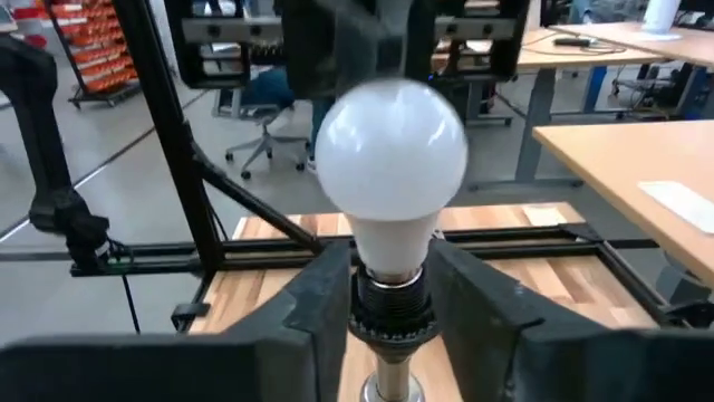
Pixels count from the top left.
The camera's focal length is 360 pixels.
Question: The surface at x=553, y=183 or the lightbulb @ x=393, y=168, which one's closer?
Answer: lightbulb @ x=393, y=168

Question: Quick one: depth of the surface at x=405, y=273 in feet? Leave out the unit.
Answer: 0.5

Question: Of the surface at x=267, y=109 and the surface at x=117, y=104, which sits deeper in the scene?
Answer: surface at x=117, y=104

